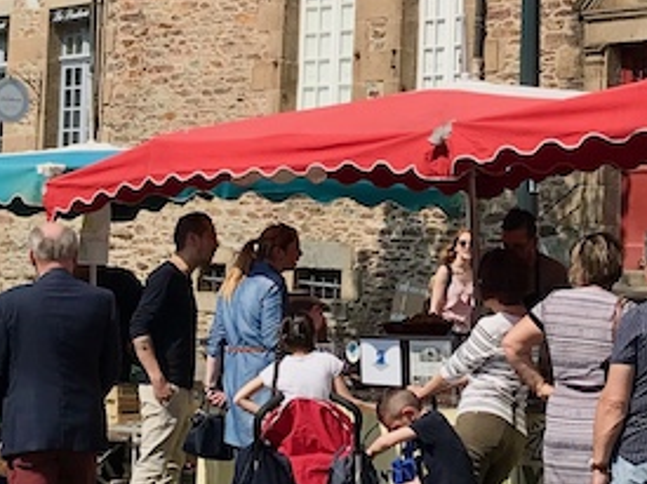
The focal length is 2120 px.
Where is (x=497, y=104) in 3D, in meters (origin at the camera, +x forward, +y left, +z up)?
(9.11, -0.75, 0.59)

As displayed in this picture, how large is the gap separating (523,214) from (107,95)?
1559 centimetres

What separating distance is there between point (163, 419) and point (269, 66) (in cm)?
1291

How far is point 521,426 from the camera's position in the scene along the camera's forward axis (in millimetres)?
9106

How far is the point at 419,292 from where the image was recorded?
69.5ft

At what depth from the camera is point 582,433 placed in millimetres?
8050

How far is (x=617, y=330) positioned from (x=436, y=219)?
13.9 metres

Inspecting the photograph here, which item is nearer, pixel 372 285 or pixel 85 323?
pixel 85 323

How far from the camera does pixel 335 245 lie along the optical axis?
2236cm

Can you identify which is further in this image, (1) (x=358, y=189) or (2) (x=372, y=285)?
(2) (x=372, y=285)

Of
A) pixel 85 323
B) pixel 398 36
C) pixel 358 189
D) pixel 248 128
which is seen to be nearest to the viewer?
pixel 85 323

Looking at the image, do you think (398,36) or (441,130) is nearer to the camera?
(441,130)

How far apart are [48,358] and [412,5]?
13691 millimetres

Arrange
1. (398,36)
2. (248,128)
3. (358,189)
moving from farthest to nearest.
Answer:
(398,36) > (358,189) > (248,128)

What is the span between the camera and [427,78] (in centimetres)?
2180

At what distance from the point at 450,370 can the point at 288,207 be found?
1380 centimetres

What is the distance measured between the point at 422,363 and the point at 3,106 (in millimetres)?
9964

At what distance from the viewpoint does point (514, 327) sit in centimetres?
888

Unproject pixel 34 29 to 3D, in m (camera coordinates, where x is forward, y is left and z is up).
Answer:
(27.31, 3.64, 2.69)

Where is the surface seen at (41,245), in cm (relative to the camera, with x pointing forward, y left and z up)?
(880, 114, -1)

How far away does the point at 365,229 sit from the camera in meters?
22.1

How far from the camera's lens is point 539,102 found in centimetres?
875

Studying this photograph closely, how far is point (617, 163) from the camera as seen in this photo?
9.89m
